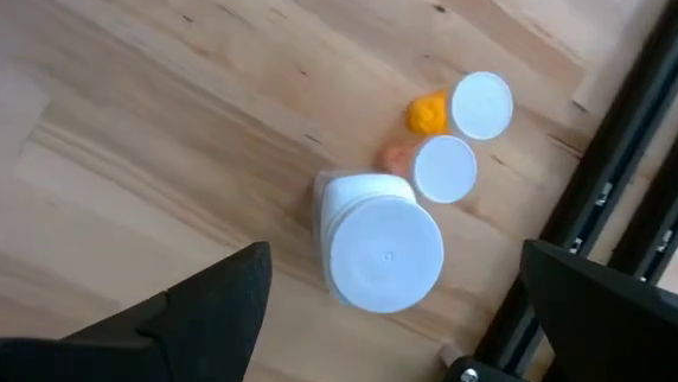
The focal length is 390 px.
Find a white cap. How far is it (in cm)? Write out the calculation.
Pixel: (480, 102)
Endpoints: (480, 72), (480, 139)
Apparent span = 139 - 72 = 67 px
Real span ≈ 2.5 cm
Distance from the camera = focal length * real span / apparent span = 390 * 2.5 / 67 = 14.6 cm
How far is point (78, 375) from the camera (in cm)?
4.3
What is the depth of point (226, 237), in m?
0.194
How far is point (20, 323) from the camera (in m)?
0.180
